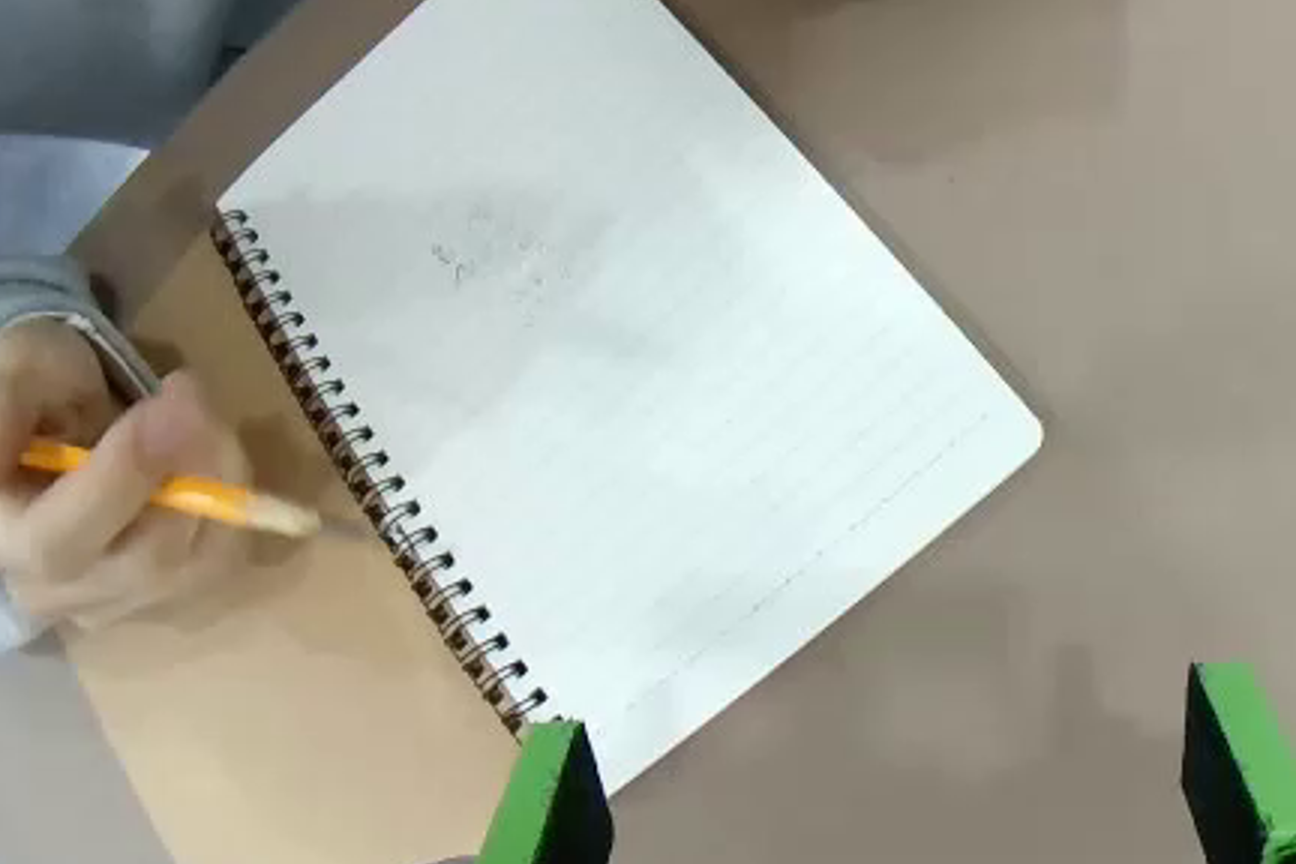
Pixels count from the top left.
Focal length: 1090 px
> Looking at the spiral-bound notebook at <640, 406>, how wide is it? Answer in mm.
146
